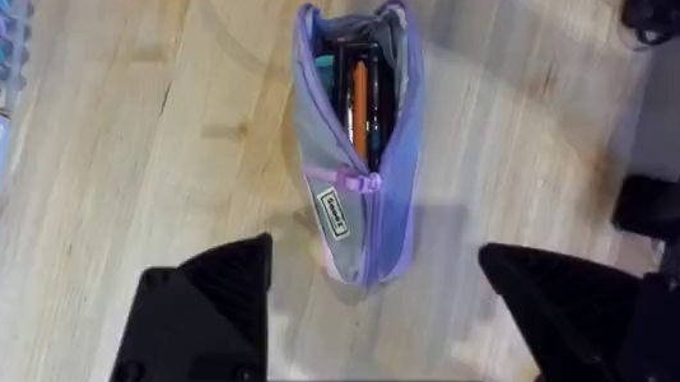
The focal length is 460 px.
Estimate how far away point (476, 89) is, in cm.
40.8
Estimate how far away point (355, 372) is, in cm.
40.4
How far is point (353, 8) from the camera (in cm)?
43.2
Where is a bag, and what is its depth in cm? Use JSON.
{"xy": [362, 198], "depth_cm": 32.9}
